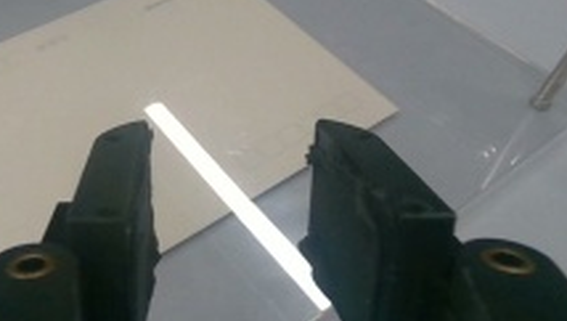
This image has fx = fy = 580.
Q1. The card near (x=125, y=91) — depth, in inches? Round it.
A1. 9

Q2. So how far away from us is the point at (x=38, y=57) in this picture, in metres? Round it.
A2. 0.24

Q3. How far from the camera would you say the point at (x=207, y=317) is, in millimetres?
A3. 186

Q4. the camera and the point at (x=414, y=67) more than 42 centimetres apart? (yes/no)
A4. no

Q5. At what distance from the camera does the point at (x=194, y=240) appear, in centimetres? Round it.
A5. 20

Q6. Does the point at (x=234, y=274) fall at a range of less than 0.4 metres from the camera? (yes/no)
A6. yes

